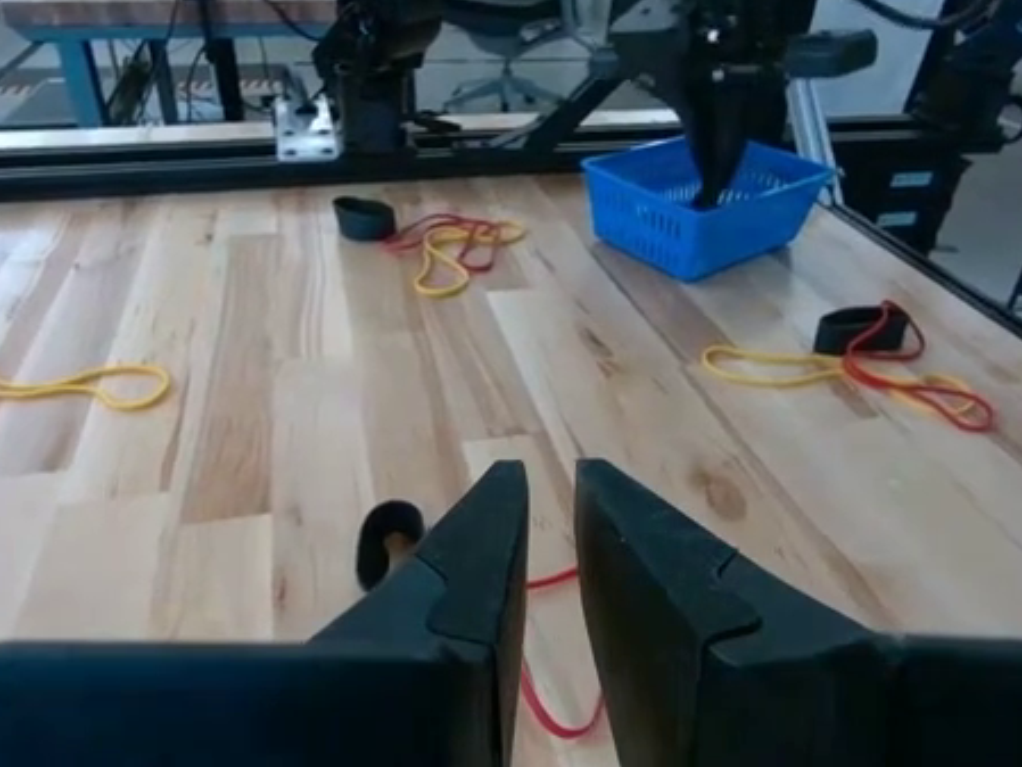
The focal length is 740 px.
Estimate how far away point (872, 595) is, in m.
0.29
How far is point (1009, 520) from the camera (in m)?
0.32
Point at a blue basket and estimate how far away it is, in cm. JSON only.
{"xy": [690, 240], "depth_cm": 47.3}
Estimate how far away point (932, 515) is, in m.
0.33
